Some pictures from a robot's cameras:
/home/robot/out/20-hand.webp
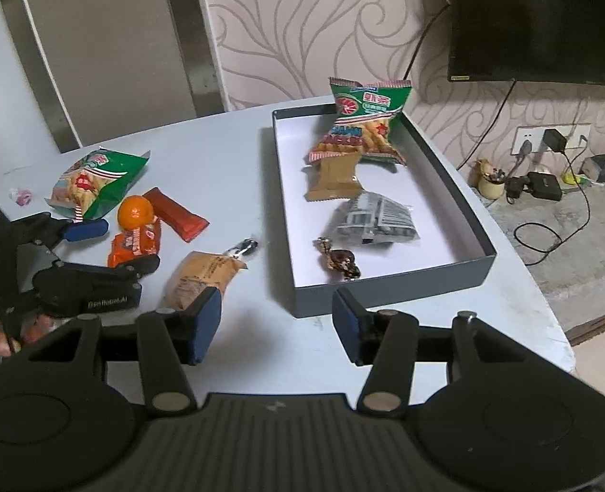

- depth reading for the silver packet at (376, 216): 0.309 metres
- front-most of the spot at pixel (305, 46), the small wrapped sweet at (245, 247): the small wrapped sweet at (245, 247)
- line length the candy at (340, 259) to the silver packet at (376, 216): 0.049 metres
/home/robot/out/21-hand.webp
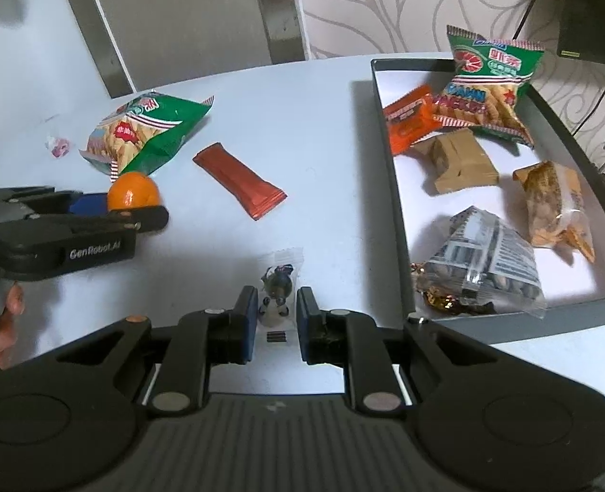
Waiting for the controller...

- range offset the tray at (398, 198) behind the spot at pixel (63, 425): 0.179 metres
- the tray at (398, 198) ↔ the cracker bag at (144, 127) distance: 0.244 metres
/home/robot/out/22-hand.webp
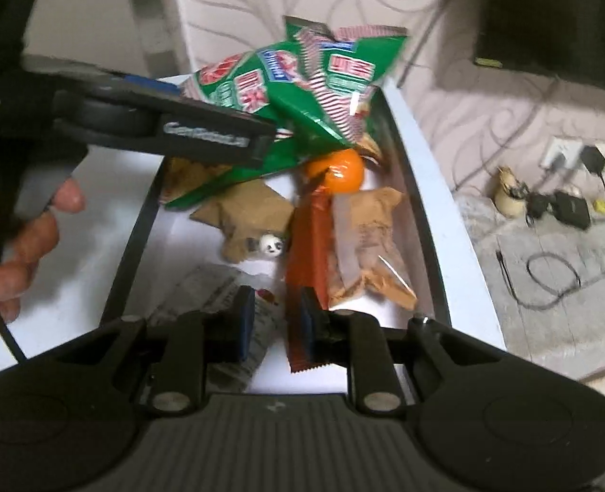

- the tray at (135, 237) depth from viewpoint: 0.202 metres
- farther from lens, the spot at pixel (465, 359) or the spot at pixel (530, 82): the spot at pixel (530, 82)
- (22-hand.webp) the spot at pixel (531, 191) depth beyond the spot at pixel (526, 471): 0.706 metres
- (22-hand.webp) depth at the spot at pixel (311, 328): 0.105 metres
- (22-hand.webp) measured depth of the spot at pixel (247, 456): 0.046 metres
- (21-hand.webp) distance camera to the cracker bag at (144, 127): 0.308 metres
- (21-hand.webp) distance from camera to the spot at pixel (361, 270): 0.238 metres
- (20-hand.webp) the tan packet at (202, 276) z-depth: 0.285 metres
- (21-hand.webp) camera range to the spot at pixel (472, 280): 0.181 metres
